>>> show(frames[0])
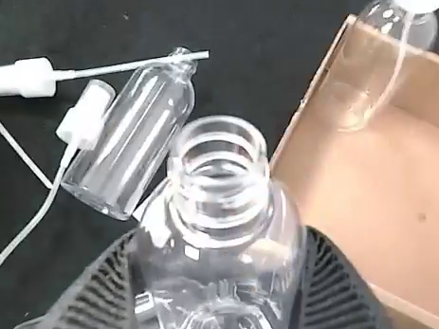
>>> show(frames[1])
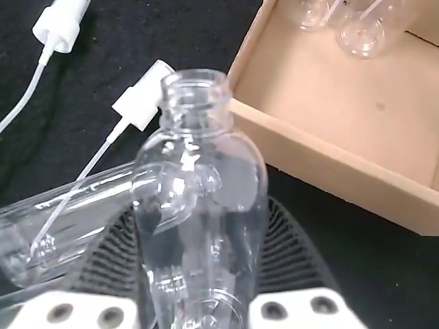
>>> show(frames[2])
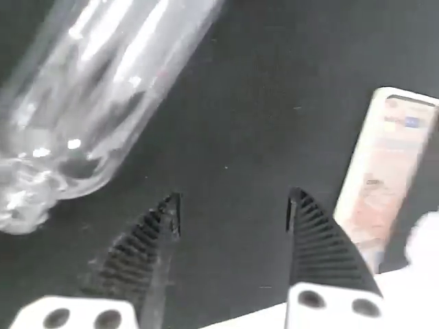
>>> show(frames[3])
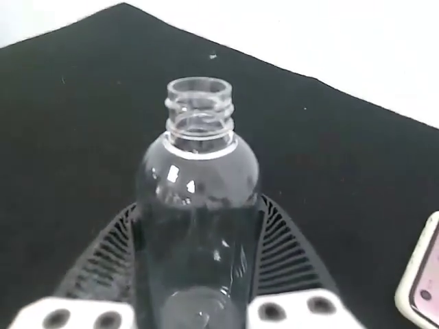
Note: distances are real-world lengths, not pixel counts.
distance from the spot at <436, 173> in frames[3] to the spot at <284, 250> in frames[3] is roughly 176 mm
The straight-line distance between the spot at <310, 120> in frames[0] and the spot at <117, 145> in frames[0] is 127 mm.
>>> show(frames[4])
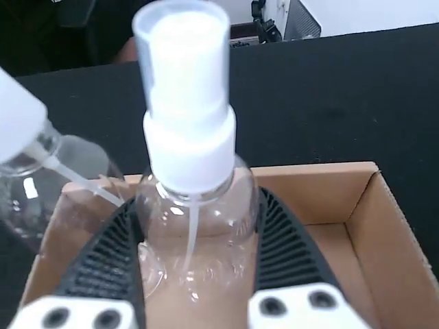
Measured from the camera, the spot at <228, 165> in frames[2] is 168 mm away.
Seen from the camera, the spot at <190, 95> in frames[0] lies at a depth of 282 mm.
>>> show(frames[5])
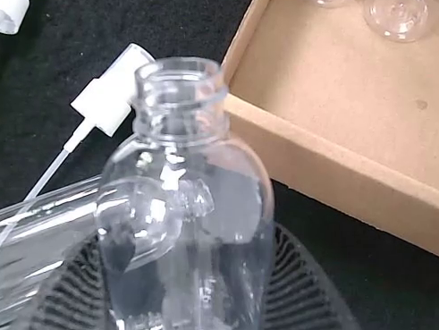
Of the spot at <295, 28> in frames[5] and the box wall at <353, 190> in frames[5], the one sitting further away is the spot at <295, 28> in frames[5].
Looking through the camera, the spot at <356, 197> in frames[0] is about 270 mm away.
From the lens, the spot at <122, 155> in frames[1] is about 190 mm away.
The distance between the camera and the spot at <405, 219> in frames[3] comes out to 185 mm.
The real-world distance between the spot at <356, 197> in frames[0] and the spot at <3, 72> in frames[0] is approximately 235 mm.
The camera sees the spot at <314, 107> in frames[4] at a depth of 252 mm.
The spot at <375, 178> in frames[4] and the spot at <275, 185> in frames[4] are 48 mm apart.
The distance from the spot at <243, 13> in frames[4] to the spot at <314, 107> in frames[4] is 1476 mm.
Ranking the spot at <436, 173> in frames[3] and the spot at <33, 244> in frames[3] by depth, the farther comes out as the spot at <436, 173> in frames[3].
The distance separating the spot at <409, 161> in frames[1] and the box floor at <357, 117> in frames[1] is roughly 45 mm.
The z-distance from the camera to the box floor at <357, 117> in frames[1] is 211 mm.
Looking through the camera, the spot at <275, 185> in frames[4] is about 163 mm away.
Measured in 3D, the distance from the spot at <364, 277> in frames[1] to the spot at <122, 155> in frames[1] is 164 mm.
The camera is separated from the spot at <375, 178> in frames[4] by 150 mm.
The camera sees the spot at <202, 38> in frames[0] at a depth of 307 mm.
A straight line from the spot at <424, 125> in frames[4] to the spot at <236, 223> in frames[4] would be 197 mm long.
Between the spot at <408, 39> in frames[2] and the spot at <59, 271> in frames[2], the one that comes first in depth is the spot at <59, 271> in frames[2].
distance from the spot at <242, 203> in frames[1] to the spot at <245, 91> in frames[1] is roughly 120 mm
